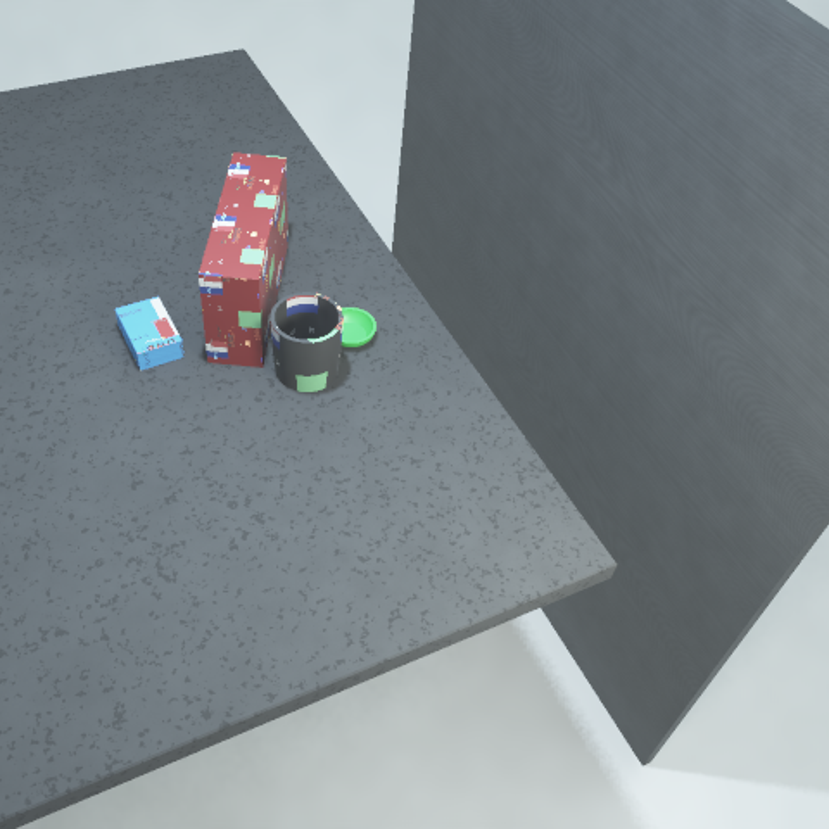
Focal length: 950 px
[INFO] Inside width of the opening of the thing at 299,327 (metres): 0.072 m
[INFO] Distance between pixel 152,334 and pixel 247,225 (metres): 0.168 m
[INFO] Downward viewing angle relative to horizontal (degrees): 49 deg
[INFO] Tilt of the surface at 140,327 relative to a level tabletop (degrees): 0 deg
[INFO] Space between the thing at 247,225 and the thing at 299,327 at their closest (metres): 0.010 m
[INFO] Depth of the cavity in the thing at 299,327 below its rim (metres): 0.079 m
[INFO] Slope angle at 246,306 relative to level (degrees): 90 deg
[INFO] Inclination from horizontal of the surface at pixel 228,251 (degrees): 0 deg
